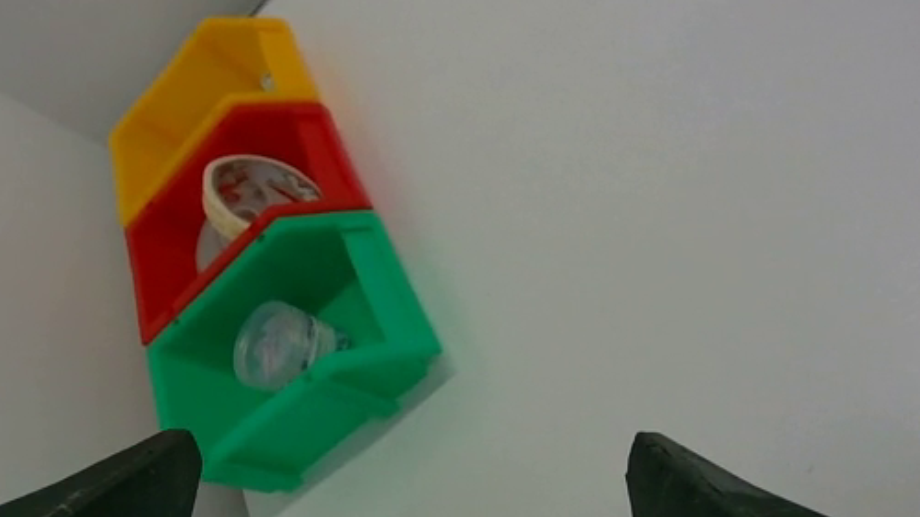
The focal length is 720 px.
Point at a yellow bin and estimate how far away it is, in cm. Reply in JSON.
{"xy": [238, 61], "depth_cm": 59.8}
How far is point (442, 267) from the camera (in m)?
0.453
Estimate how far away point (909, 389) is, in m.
0.289
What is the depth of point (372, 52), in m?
0.549
